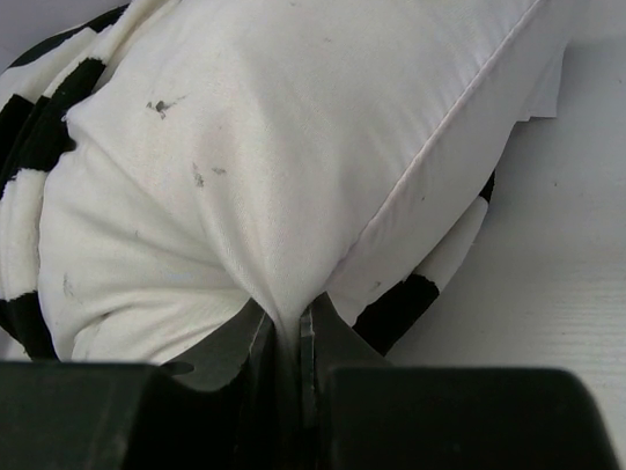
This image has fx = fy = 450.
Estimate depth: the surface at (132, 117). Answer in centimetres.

I'd say 16.5 cm.

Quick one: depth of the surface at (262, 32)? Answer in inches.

Roughly 6.3 in.

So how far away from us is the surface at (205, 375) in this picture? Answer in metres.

I'd estimate 0.070 m.

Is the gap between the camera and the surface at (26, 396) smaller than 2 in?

Yes.

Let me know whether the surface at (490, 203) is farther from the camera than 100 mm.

Yes.

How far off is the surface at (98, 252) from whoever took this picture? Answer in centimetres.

Maybe 16.6 cm.

